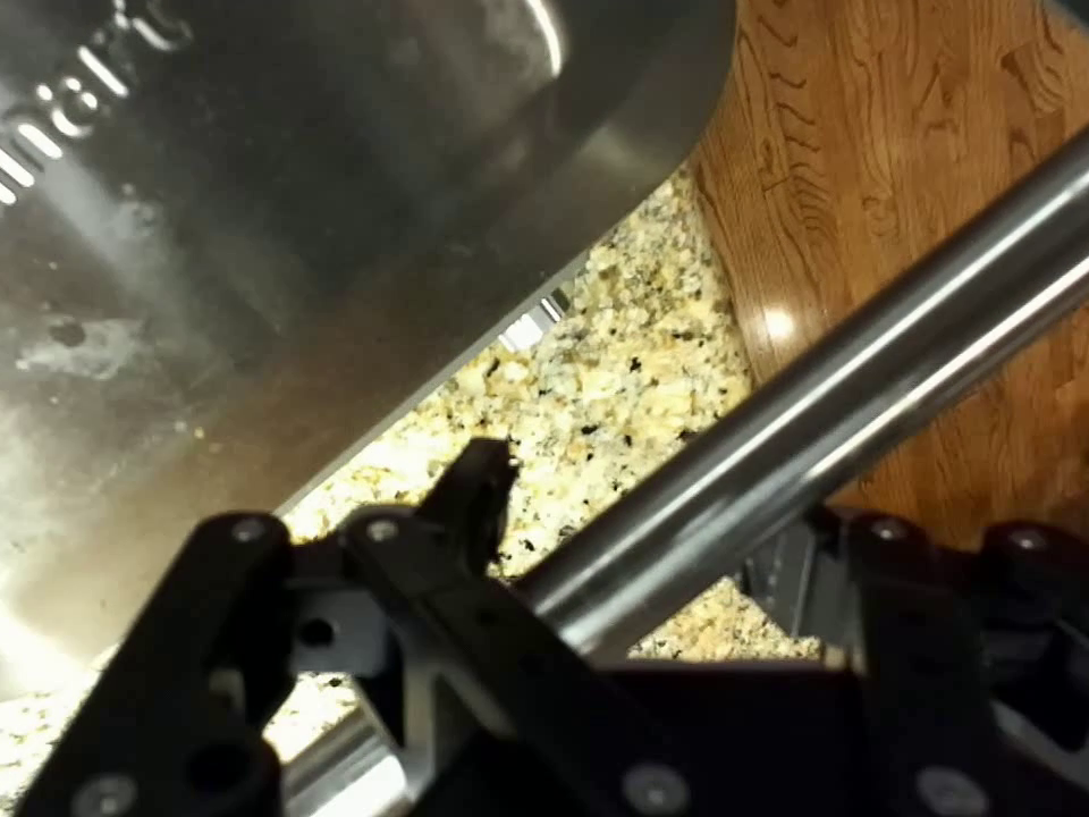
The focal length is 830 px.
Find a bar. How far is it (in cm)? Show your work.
Pixel: (1077, 219)
Edge pixels: (839, 324), (920, 426)
Apparent span = sqrt((920 - 839)**2 + (426 - 324)**2) = 130 px
Real span ~ 1.9 cm
Distance from the camera = focal length * real span / apparent span = 830 * 1.9 / 130 = 12.1 cm
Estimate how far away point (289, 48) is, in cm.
16.0
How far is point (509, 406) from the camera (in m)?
0.39
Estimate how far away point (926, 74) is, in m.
1.42
